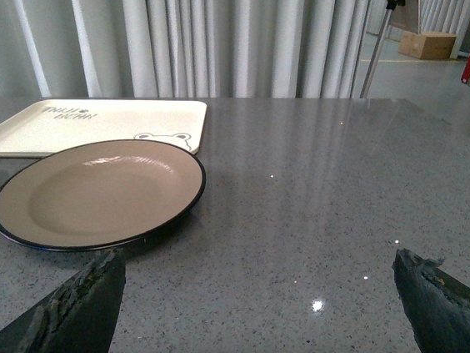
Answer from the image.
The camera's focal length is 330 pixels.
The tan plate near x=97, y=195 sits 34 centimetres from the gripper's fingertips.
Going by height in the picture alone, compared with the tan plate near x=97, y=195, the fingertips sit lower.
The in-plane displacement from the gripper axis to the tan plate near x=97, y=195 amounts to 16 centimetres left and 14 centimetres down.
